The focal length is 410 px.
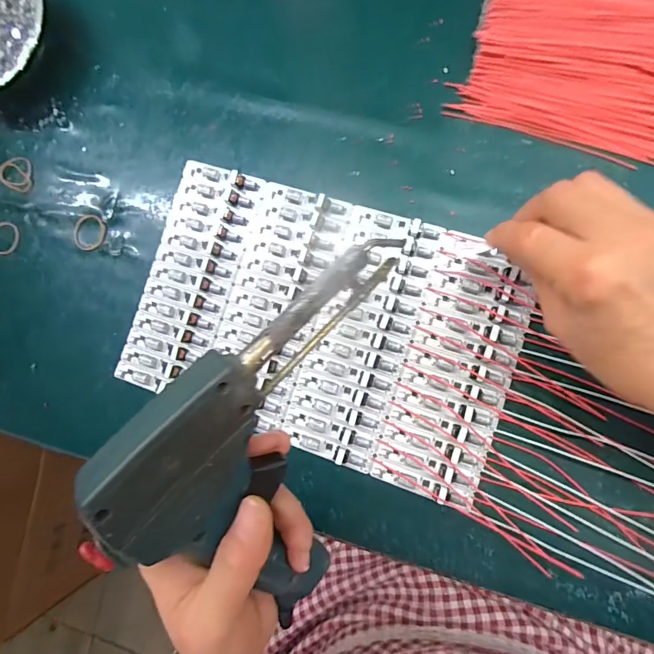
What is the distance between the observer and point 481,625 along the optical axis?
0.318m

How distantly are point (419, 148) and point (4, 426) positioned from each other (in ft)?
1.419

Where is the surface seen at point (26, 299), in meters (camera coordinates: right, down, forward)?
(-0.273, -0.025, 0.372)

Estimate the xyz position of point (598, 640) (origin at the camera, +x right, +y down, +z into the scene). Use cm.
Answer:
(21.5, 24.8, 32.4)

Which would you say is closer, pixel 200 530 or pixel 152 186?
pixel 200 530

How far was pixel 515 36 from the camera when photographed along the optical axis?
11.60 inches

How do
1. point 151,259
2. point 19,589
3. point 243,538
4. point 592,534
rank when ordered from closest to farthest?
point 243,538
point 592,534
point 151,259
point 19,589

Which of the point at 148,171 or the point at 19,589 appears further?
the point at 19,589

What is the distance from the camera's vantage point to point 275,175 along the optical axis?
338 mm

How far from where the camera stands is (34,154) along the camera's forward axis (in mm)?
374

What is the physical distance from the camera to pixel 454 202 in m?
0.313

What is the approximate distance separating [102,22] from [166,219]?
0.195m

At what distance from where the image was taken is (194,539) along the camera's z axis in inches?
7.23

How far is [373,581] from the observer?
351 millimetres

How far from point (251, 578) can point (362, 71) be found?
35.6cm

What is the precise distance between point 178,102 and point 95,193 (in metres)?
0.107

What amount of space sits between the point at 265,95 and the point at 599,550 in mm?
424

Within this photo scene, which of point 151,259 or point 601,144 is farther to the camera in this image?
point 151,259

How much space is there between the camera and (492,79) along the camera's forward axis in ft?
1.002

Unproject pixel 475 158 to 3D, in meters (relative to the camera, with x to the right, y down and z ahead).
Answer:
(0.112, -0.128, 0.310)

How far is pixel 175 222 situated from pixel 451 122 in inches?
9.29

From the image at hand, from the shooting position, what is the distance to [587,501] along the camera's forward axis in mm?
281

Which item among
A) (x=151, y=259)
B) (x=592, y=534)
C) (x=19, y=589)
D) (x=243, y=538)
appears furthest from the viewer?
(x=19, y=589)
